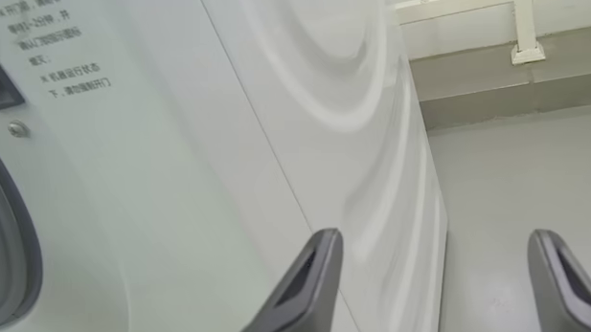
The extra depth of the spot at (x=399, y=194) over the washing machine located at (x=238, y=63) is 9.3 inches.
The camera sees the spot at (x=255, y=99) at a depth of 10.1 inches.
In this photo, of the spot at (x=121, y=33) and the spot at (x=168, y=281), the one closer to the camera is the spot at (x=121, y=33).
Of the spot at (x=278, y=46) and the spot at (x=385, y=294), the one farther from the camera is the spot at (x=385, y=294).
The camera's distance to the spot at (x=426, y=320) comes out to 20.5 inches.
